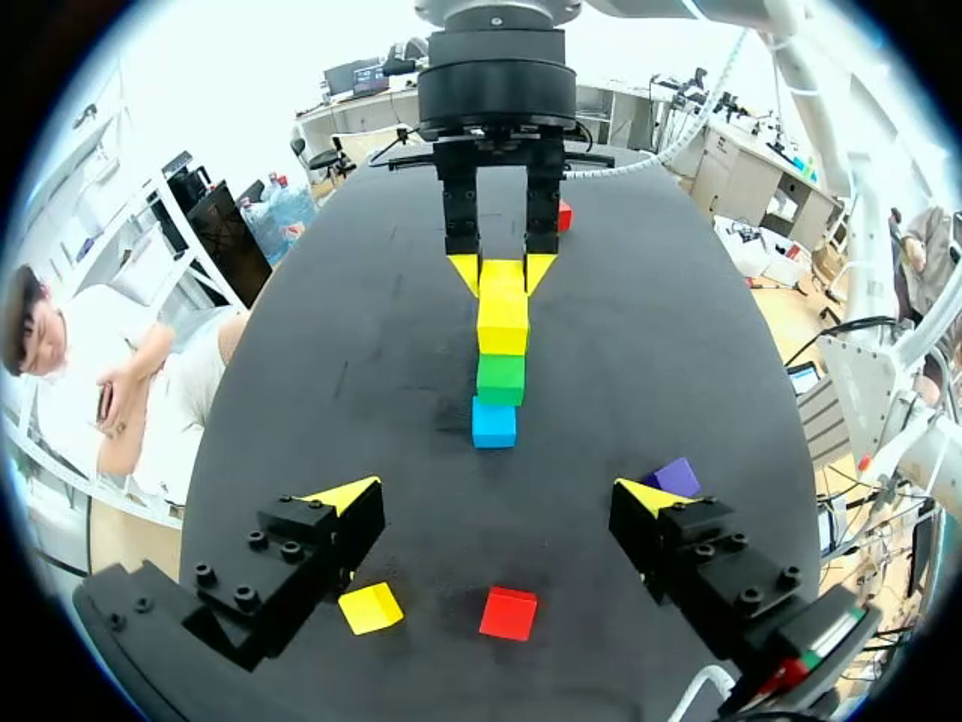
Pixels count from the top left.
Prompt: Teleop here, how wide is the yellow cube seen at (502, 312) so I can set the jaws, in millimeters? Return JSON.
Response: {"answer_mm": 31}

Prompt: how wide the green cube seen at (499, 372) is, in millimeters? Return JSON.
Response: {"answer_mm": 30}

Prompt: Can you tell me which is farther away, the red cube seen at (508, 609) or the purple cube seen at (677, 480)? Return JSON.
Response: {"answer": "purple cube"}

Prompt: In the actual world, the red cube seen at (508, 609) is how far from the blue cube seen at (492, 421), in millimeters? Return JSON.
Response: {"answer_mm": 130}

